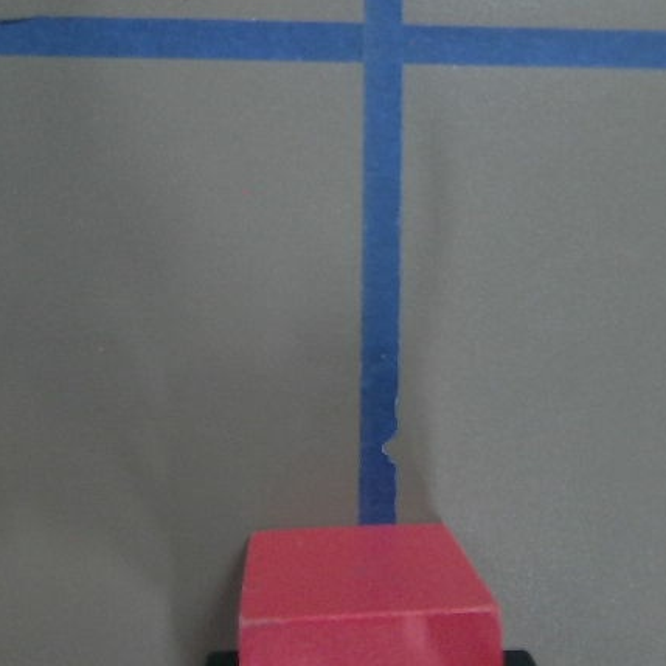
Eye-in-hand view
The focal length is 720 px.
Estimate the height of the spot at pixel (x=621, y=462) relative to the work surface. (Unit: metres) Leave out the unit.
0.000
